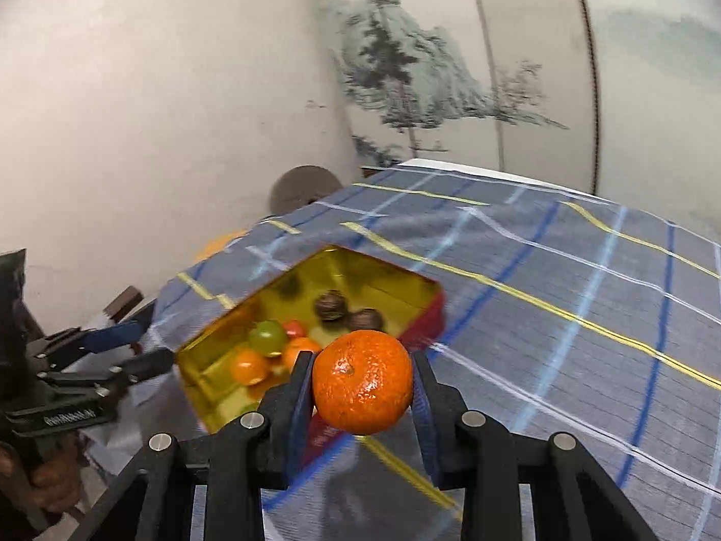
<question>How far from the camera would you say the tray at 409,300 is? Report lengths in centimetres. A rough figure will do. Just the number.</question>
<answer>34</answer>
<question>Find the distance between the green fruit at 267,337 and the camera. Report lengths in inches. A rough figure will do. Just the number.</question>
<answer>11</answer>
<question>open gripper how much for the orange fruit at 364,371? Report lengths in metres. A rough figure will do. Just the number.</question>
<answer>0.03</answer>
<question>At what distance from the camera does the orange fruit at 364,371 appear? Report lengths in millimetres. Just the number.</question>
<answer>95</answer>
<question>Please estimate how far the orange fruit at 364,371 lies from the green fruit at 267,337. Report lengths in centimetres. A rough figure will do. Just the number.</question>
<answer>21</answer>
